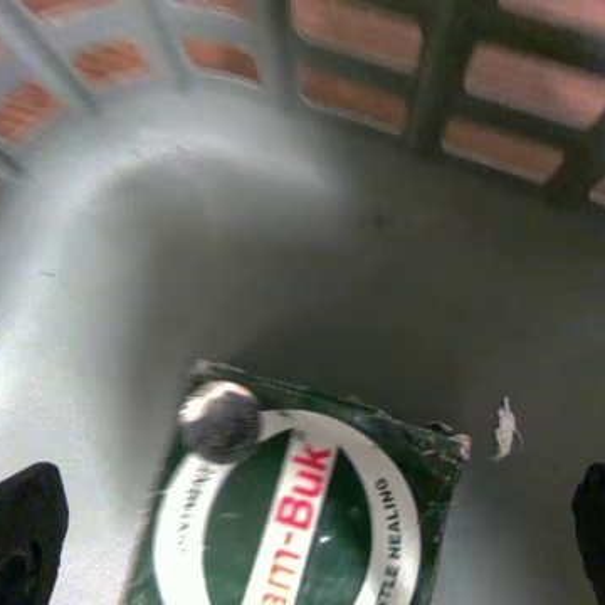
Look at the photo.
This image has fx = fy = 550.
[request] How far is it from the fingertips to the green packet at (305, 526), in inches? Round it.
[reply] 1 inch
